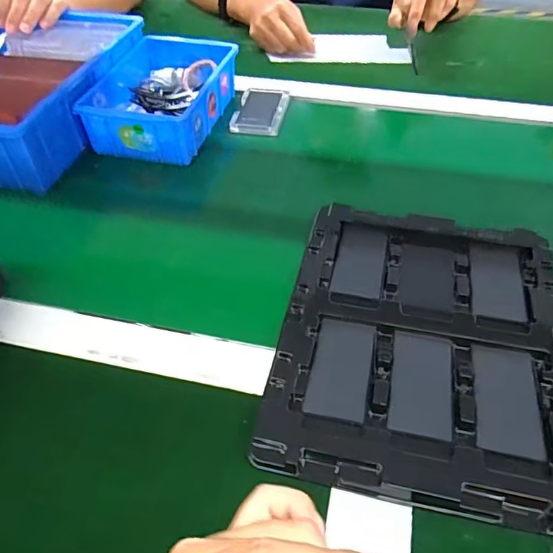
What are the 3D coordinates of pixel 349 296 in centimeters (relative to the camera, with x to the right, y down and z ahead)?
(6.2, 1.7, 42.7)

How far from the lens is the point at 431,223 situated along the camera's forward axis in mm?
489

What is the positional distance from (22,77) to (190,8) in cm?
36.2

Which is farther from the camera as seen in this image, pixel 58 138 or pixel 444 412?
pixel 58 138

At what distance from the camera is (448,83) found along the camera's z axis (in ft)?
2.339

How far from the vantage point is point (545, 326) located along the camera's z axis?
0.399 meters

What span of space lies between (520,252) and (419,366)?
16.6cm

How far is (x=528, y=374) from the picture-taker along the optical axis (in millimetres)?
369

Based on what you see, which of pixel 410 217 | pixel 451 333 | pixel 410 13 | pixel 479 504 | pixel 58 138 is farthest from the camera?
pixel 410 13

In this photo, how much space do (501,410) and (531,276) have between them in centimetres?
14.5

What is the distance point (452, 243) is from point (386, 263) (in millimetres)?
69

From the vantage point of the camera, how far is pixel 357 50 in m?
0.771

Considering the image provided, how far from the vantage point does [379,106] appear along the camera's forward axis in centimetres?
70.0

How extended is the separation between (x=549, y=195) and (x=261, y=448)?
43.2cm

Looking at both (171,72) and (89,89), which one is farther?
(171,72)

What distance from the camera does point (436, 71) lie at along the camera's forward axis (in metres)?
0.729

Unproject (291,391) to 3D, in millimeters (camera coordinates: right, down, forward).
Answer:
(11, 83, 363)

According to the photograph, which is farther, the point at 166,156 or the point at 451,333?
the point at 166,156

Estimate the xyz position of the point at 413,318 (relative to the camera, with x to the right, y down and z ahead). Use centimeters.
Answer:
(11.3, 3.4, 41.4)

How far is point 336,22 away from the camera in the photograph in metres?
0.886

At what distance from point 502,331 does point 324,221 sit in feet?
0.617

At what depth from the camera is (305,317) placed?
410mm

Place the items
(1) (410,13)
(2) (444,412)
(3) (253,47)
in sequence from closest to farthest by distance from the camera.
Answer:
(2) (444,412), (1) (410,13), (3) (253,47)
